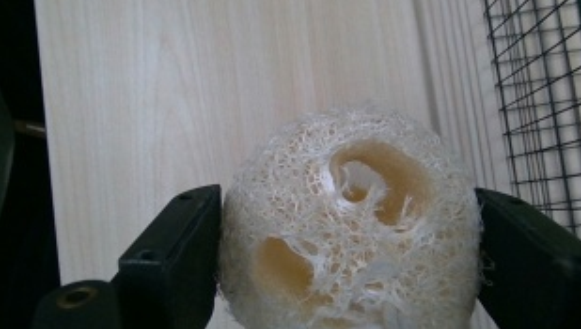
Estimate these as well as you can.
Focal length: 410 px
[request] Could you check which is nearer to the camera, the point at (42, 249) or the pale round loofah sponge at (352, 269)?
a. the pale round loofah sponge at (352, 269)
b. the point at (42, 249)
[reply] a
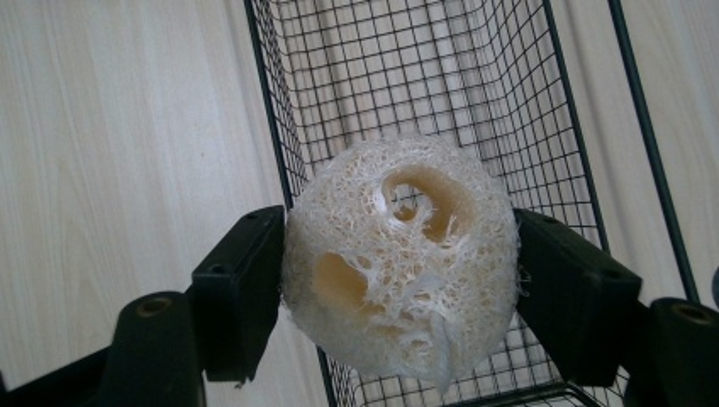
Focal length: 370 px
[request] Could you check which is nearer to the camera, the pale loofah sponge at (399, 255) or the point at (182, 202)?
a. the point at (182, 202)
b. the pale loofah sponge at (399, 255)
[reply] b
